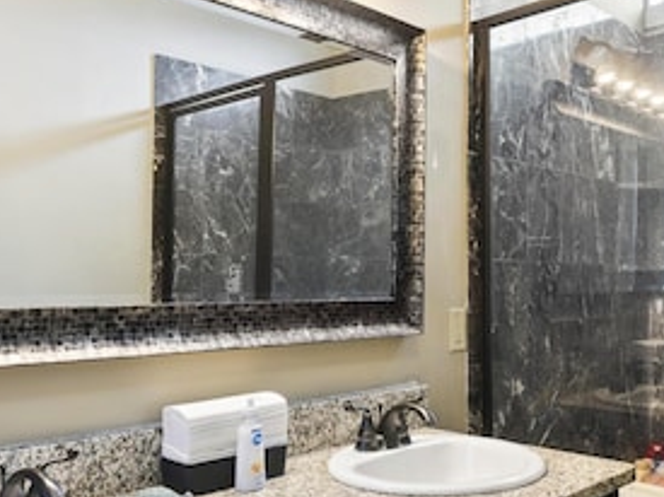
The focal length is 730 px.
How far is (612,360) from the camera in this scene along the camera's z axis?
227 centimetres

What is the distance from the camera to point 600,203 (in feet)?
7.73

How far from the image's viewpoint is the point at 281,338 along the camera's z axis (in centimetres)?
158

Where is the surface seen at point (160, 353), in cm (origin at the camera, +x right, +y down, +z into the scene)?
(-32, 20, 135)

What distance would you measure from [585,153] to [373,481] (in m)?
1.47

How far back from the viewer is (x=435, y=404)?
2026 mm

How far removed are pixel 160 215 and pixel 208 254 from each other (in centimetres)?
13

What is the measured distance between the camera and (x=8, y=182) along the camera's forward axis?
1.18 meters

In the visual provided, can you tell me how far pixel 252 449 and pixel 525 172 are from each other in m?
1.32

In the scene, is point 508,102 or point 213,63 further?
point 508,102

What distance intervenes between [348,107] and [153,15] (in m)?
0.57

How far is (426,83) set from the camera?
2033mm

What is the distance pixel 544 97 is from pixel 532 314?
673mm

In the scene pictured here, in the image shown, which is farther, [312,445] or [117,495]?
[312,445]

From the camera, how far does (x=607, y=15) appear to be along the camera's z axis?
2.40 m

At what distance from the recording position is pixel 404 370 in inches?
76.3

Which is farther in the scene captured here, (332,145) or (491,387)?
(491,387)

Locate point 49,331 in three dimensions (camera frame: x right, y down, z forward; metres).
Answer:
(-0.48, 0.14, 1.20)

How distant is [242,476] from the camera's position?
1.30 metres

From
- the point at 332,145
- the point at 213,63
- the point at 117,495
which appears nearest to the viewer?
the point at 117,495

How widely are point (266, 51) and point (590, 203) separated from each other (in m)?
1.25

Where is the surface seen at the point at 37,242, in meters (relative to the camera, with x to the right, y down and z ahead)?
(-0.50, -0.01, 1.21)

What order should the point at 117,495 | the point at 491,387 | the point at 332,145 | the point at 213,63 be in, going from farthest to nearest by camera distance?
the point at 491,387 > the point at 332,145 > the point at 213,63 > the point at 117,495
